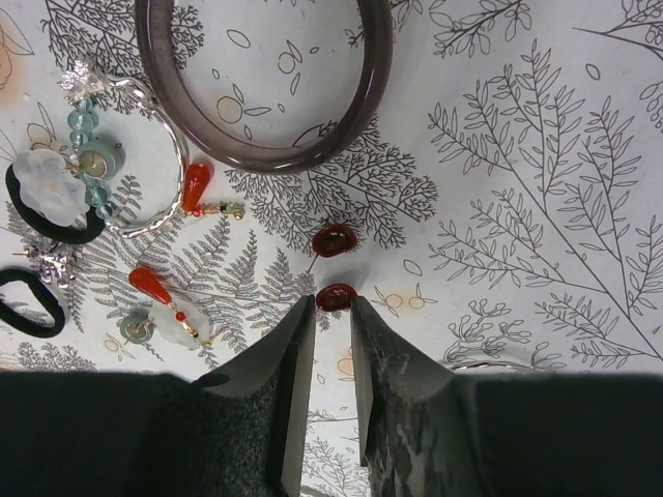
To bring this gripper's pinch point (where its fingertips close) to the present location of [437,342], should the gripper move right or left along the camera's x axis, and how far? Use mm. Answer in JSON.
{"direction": "right", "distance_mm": 45}

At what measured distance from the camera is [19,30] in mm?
136

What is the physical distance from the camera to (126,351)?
0.208m

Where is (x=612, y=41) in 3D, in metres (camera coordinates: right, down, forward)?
(0.077, -0.059, 0.112)

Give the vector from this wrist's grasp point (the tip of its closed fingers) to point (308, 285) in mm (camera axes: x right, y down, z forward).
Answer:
(-11, -5, 20)

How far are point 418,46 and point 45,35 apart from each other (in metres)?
0.124

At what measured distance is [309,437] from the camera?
0.221 metres

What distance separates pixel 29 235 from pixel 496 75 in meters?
0.200

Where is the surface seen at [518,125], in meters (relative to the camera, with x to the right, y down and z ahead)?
(0.057, -0.040, 0.126)

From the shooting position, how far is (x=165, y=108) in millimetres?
130

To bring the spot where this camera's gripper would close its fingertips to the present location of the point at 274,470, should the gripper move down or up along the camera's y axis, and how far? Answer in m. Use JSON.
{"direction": "down", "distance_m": 0.017}

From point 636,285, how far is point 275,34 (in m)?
0.153

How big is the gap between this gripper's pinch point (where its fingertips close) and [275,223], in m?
0.039

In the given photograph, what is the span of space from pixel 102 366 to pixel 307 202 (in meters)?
0.156

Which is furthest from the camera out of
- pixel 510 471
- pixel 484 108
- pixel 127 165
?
pixel 127 165

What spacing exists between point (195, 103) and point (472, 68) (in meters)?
0.091

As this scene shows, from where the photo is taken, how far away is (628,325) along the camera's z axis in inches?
6.12

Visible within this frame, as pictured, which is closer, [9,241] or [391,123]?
[391,123]

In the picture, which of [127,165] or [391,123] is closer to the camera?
[391,123]

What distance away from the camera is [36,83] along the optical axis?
144mm

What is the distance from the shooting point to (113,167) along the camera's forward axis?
14.9 cm

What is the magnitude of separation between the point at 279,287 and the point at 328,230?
39 millimetres

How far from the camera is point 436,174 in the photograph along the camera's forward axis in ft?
0.453

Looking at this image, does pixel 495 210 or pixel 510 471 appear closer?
pixel 510 471

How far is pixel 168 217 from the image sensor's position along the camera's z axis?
0.159m

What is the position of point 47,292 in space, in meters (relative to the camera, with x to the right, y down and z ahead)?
(-0.136, 0.019, 0.190)

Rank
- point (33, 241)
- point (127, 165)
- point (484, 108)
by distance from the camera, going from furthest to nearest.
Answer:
point (33, 241)
point (127, 165)
point (484, 108)
